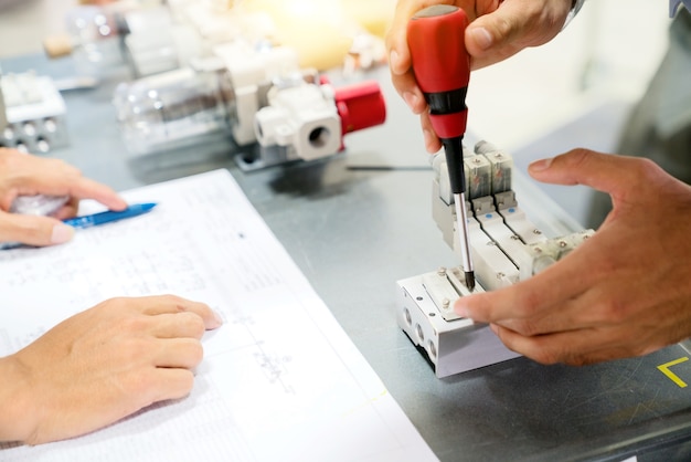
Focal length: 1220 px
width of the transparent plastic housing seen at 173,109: 0.069 meters
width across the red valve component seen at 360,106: 0.042 meters
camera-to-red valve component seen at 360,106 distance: 1.074 meters
